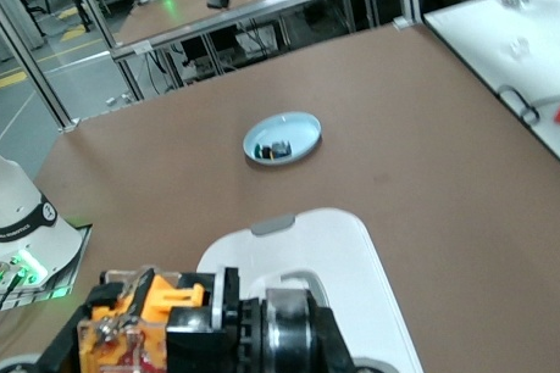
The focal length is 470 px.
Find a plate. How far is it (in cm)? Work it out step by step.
Position in the image: (298, 129)
Opposite edges: (245, 154), (320, 124)
Size in pixels = √((320 − 245)² + (154 − 124)²) = 81 px
Actual size ≈ 18.5 cm
Distance = focal length × actual size / size in pixels = 470 × 18.5 / 81 = 107.3 cm
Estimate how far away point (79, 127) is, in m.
1.534
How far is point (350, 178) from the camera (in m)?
0.929
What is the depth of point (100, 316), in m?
0.131
